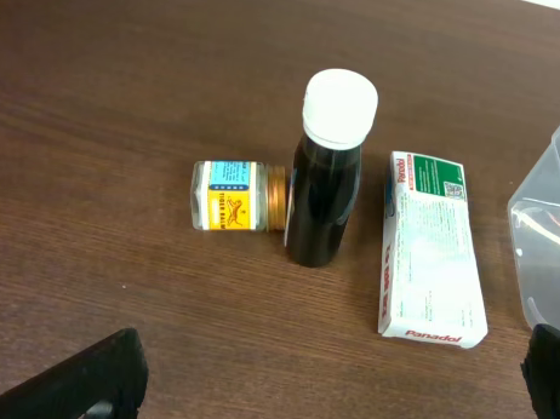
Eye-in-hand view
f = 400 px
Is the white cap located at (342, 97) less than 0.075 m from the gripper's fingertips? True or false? false
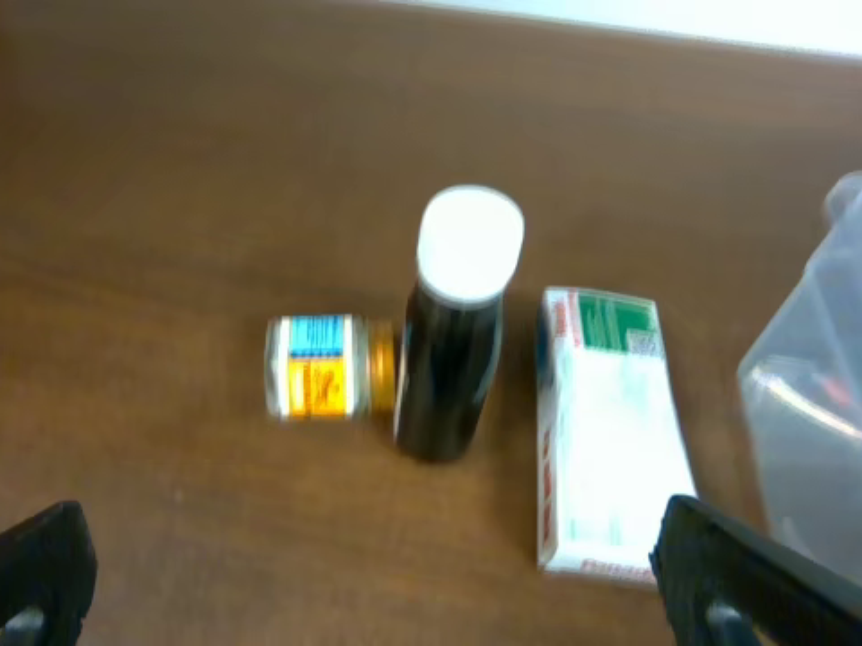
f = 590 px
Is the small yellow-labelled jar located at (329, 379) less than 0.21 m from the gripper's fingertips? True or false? true
